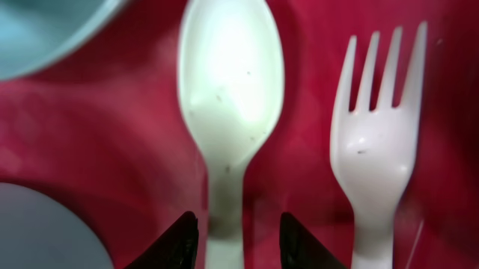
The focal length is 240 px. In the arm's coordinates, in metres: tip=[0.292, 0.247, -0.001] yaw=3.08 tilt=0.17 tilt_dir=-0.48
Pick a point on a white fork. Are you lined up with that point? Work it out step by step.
White fork: pixel (373, 134)
Where the gripper would land: (236, 222)
Offset right in the image ≈ 0.043 m
Offset up in the image ≈ 0.040 m
Image right, in the arm's axes = (cos(yaw), sin(yaw)) = (cos(3.08), sin(3.08)) = (-0.998, 0.062)
Image up, in the arm's axes = (-sin(yaw), cos(yaw)) = (-0.062, -0.998)
Move = offset right * image right + offset up * image up = 0.043 * (-0.998, 0.062) + 0.040 * (-0.062, -0.998) = (-0.045, -0.037) m
New position = tip + move = (0.292, 0.247) + (-0.045, -0.037) = (0.247, 0.210) m
Length of the move = sqrt((-0.045)^2 + (-0.037)^2) = 0.058 m
Lined up (within 0.02 m)? 0.058 >= 0.02, so no
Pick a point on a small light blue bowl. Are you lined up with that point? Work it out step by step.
Small light blue bowl: pixel (47, 26)
Where the gripper would land: (236, 222)
Offset right in the image ≈ -0.064 m
Offset up in the image ≈ 0.071 m
Image right, in the arm's axes = (cos(yaw), sin(yaw)) = (cos(3.08), sin(3.08)) = (-0.998, 0.062)
Image up, in the arm's axes = (-sin(yaw), cos(yaw)) = (-0.062, -0.998)
Move = offset right * image right + offset up * image up = -0.064 * (-0.998, 0.062) + 0.071 * (-0.062, -0.998) = (0.059, -0.075) m
New position = tip + move = (0.292, 0.247) + (0.059, -0.075) = (0.351, 0.172) m
Length of the move = sqrt(0.059^2 + (-0.075)^2) = 0.095 m
Lined up (within 0.02 m)? 0.095 >= 0.02, so no
